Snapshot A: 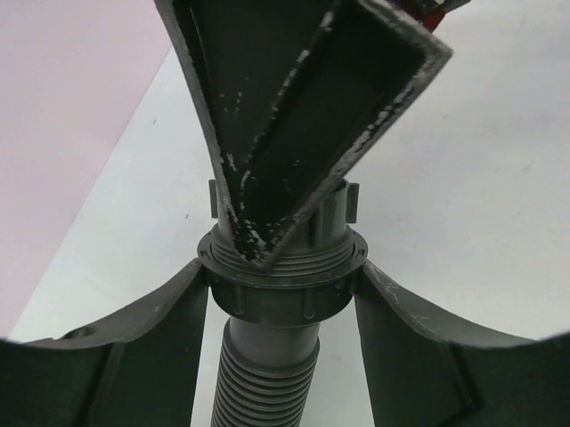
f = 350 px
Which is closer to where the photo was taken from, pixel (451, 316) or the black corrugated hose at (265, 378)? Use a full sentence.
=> Of the black corrugated hose at (265, 378) and pixel (451, 316), the one nearer the lens is pixel (451, 316).
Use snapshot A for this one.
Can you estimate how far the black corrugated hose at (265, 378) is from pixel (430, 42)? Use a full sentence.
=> The distance of pixel (430, 42) from the black corrugated hose at (265, 378) is about 5.1 inches.
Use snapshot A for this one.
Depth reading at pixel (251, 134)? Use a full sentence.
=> The camera sees pixel (251, 134) at a depth of 3.8 inches.
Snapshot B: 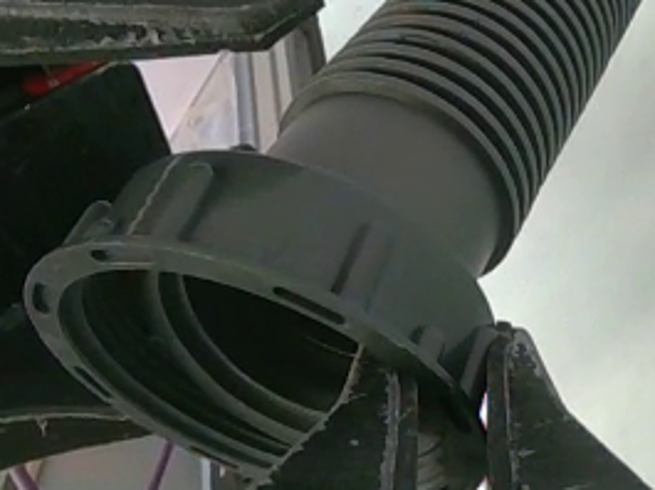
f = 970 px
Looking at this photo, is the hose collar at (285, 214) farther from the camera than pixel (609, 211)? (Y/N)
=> N
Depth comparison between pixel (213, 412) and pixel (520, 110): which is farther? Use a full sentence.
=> Of pixel (213, 412) and pixel (520, 110), the more remote from the camera is pixel (213, 412).
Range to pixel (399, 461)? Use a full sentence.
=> The image puts pixel (399, 461) at a depth of 3.5 inches.
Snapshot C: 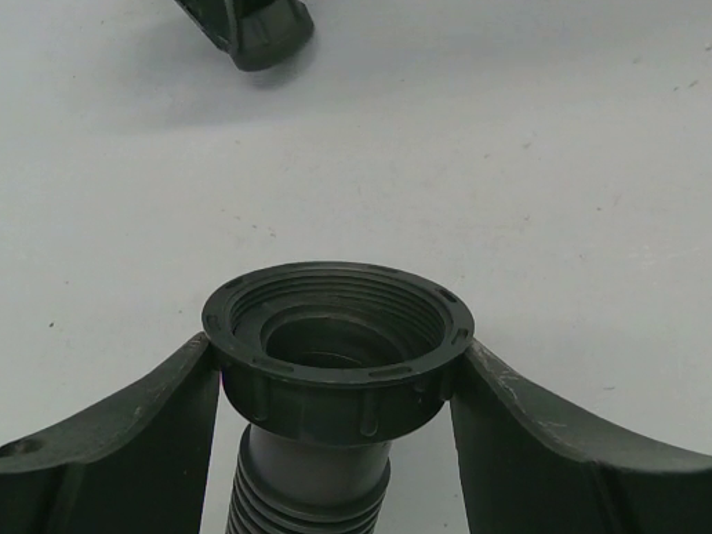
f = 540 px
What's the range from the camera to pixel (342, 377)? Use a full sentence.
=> In camera coordinates, pixel (342, 377) has a depth of 4.3 inches.
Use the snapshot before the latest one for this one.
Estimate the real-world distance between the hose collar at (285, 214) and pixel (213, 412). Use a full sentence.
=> The straight-line distance between the hose collar at (285, 214) and pixel (213, 412) is 2.3 inches.
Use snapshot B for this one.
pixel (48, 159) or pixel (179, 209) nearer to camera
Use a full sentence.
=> Between pixel (48, 159) and pixel (179, 209), the one more in the foreground is pixel (179, 209).
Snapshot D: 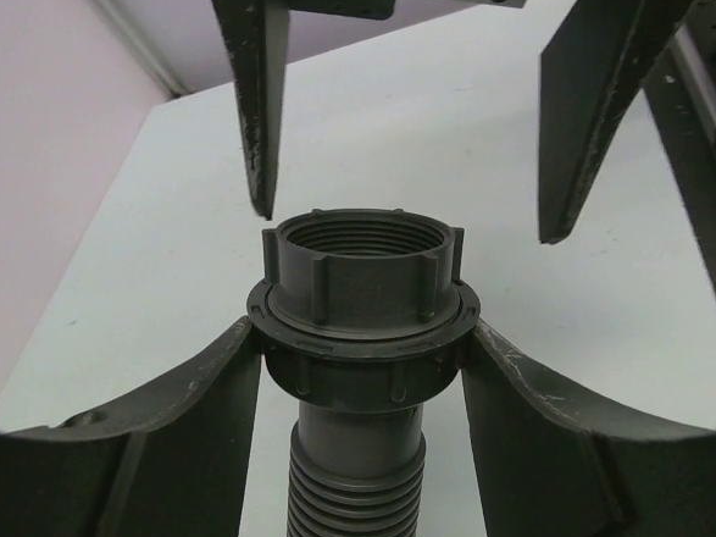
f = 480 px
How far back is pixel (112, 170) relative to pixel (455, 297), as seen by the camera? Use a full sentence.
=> The camera's distance to pixel (112, 170) is greater than its distance to pixel (455, 297) by 23.1 inches.
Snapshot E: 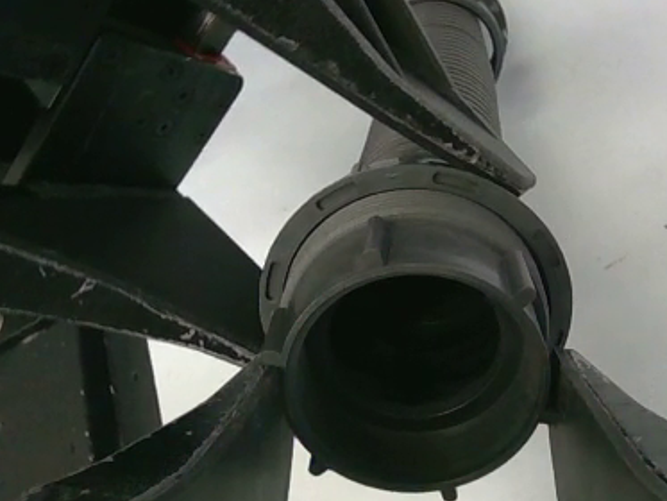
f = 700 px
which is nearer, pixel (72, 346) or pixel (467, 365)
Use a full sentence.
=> From the camera's viewpoint, the closer of pixel (72, 346) and pixel (467, 365) is pixel (467, 365).
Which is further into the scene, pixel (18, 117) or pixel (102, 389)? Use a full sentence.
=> Between pixel (18, 117) and pixel (102, 389), the one lying at greater depth is pixel (102, 389).
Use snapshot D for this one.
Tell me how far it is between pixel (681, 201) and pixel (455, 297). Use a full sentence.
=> The 3D distance between pixel (681, 201) and pixel (455, 297) comes to 12.5 inches.
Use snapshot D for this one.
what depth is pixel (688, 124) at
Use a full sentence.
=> Relative to the camera, pixel (688, 124) sits at a depth of 15.6 inches.
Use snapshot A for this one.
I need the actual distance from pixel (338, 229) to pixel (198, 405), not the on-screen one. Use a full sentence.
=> Pixel (338, 229) and pixel (198, 405) sit about 11.0 inches from each other.
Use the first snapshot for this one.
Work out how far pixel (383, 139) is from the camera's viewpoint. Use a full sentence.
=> The estimated depth of pixel (383, 139) from the camera is 14.0 inches.
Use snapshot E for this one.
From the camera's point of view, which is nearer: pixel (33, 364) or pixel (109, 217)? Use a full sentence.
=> Between pixel (33, 364) and pixel (109, 217), the one that comes first in depth is pixel (109, 217).
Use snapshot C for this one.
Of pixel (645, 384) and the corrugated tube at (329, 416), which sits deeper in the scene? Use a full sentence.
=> As for pixel (645, 384) and the corrugated tube at (329, 416), the farther away is pixel (645, 384).
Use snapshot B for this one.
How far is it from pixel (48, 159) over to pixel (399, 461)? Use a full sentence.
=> Pixel (48, 159) and pixel (399, 461) sit about 5.4 inches from each other.
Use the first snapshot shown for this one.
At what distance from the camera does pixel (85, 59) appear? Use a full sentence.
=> The distance between the lens and pixel (85, 59) is 19.9 inches.
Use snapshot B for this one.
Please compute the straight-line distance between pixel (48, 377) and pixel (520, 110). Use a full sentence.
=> Pixel (48, 377) and pixel (520, 110) are 4.5 inches apart.
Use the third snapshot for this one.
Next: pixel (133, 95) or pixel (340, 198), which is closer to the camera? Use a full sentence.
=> Of pixel (340, 198) and pixel (133, 95), the one nearer the lens is pixel (340, 198).
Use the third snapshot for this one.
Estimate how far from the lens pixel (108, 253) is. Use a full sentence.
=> Pixel (108, 253) has a depth from the camera of 14.9 inches.
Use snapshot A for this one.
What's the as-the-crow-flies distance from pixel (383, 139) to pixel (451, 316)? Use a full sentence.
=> The estimated distance from pixel (451, 316) to pixel (383, 139) is 11.5 inches.
